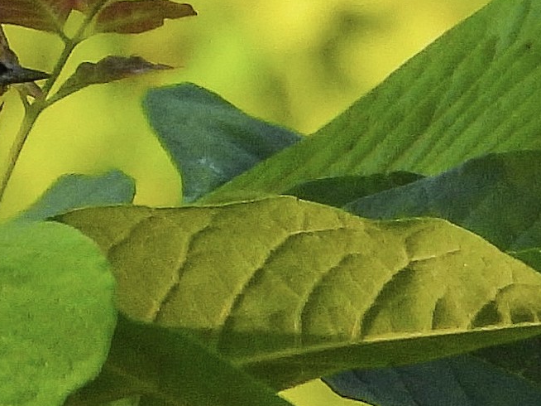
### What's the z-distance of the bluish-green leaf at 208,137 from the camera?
around 44.0 centimetres

